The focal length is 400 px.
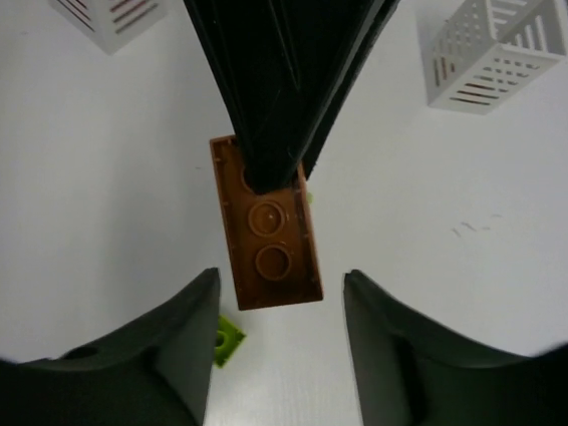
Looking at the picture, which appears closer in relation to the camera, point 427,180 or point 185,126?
point 185,126

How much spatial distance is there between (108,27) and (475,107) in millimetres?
377

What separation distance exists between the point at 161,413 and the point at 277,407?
0.28 meters

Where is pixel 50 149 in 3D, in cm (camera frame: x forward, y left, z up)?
(33.0, 19.5, 5.3)

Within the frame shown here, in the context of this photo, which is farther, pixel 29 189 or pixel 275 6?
pixel 29 189

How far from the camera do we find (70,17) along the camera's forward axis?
1.177 ft

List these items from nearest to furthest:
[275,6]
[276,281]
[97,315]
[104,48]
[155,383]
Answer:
[155,383] < [275,6] < [276,281] < [97,315] < [104,48]

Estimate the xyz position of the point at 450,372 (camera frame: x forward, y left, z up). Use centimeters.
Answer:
(4.4, -1.9, -1.8)

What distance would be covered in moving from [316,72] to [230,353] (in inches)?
9.31

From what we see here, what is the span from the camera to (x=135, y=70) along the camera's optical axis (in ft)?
1.21

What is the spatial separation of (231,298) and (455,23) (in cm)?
34.5

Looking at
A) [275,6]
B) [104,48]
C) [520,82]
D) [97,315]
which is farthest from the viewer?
[520,82]

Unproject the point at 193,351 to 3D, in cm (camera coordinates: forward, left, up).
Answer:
(8.7, 2.0, -3.1)

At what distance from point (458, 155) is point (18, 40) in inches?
17.27

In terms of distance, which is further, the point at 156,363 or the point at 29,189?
the point at 29,189

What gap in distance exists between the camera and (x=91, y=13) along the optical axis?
1.072ft

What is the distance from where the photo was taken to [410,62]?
0.45 m

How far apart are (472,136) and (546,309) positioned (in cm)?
19.7

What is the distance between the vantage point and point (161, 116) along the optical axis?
1.182 ft

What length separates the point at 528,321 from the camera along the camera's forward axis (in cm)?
38.5

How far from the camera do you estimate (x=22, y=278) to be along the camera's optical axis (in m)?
0.30

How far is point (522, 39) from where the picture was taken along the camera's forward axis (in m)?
0.41

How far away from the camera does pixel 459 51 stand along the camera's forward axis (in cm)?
38.5
